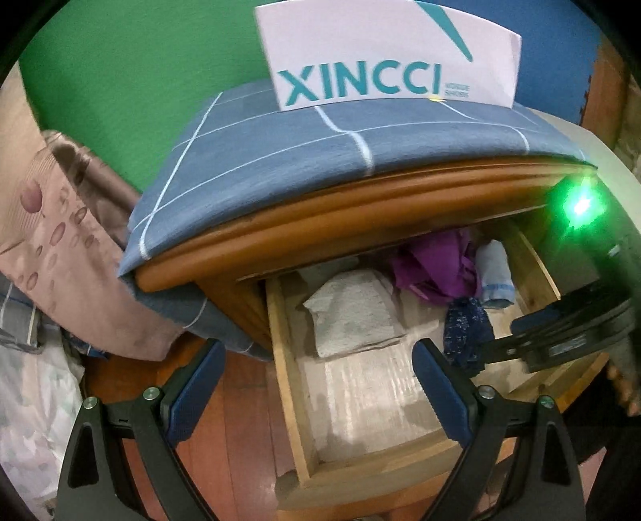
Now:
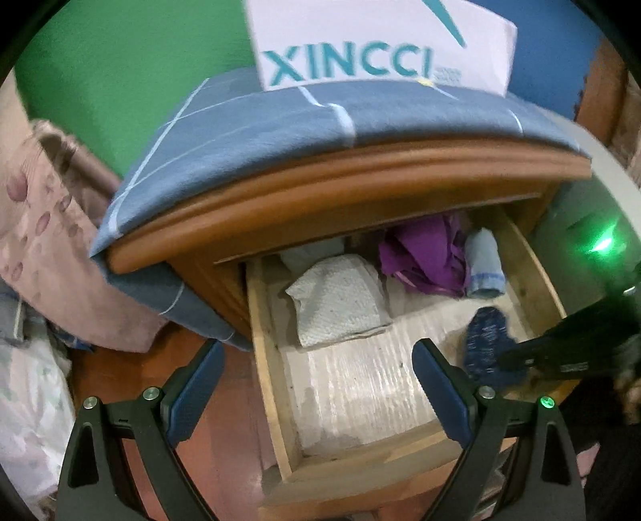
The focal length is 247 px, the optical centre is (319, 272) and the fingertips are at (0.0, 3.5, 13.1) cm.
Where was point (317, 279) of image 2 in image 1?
[333, 293]
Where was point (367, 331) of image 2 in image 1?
[381, 342]
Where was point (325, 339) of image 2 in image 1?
[341, 350]
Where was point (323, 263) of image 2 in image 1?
[339, 277]
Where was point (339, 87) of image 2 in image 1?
[353, 108]
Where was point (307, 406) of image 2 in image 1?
[320, 413]
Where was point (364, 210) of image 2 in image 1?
[379, 230]
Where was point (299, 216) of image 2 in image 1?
[318, 240]
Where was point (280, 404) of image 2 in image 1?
[298, 412]
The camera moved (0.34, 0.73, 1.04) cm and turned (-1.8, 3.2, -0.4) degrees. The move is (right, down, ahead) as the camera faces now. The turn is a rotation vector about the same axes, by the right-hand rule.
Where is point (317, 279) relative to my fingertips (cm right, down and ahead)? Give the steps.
Same point in image 1: (333, 293)
Lens distortion: small
Without the rotation = (333, 293) rotated by (1.8, -3.2, 0.4) degrees = (319, 285)
Disparity in y = 285 - 279 = 6 px, too small to triangulate
Estimated depth ≈ 28.0 cm
Right of the camera = (x - centre x) × depth / focal length = (317 - 319) × 28.0 / 247 = -0.2 cm
Down from the camera = (y - centre y) × depth / focal length = (279 - 272) × 28.0 / 247 = 0.8 cm
From the fingertips = (right, down, depth) - fingertips = (-0.2, 0.8, 28.0) - (0.0, 3.5, 13.1) = (-0.2, -2.7, 14.9) cm
Between the fingers? no
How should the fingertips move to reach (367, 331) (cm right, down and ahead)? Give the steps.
Same point in image 1: (381, 342)
Lens distortion: small
Without the rotation = (381, 342) rotated by (1.8, -3.2, 0.4) degrees = (366, 333)
Disparity in y = 333 - 331 = 2 px, too small to triangulate
Estimated depth ≈ 27.7 cm
Right of the camera ≈ 5.5 cm
Down from the camera ≈ 6.9 cm
From the fingertips = (right, down, depth) - fingertips = (5.5, 6.9, 27.7) - (0.0, 3.5, 13.1) = (5.5, 3.4, 14.6) cm
Between the fingers? no
